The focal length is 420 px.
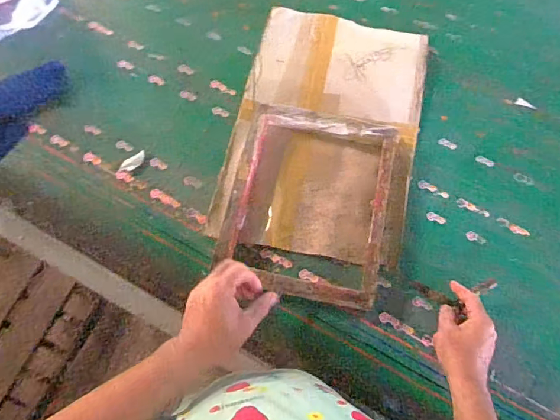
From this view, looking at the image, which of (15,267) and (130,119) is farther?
(15,267)

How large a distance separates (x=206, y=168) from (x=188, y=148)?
0.055 meters

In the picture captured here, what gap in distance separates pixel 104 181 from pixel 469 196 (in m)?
0.722

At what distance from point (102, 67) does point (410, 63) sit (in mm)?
627

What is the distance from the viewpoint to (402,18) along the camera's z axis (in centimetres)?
92.2

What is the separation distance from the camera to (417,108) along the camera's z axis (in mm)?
804

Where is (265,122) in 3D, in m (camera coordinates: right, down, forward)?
(-0.027, -0.167, 0.805)

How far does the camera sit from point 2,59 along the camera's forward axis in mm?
913

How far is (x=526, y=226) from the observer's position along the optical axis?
777 millimetres

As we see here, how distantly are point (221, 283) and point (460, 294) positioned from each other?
37.7 cm

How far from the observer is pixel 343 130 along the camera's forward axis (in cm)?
76.0

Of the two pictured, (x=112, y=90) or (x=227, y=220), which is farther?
(x=112, y=90)

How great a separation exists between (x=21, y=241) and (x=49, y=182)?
0.117 m

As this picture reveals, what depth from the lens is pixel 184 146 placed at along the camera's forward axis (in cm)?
81.7

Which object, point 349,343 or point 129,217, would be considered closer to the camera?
point 349,343

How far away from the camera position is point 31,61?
0.906 m

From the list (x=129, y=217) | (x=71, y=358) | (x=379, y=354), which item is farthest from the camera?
(x=71, y=358)

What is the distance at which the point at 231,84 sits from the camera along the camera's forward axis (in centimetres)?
85.5

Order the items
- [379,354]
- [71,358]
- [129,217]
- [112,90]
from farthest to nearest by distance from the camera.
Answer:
[71,358], [112,90], [129,217], [379,354]

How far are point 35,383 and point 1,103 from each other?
3.888 feet

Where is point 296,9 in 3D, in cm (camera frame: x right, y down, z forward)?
(3.8, -44.8, 94.2)

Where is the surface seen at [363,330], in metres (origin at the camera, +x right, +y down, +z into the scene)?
(0.141, 0.203, 0.701)

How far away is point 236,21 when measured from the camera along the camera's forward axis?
0.921m
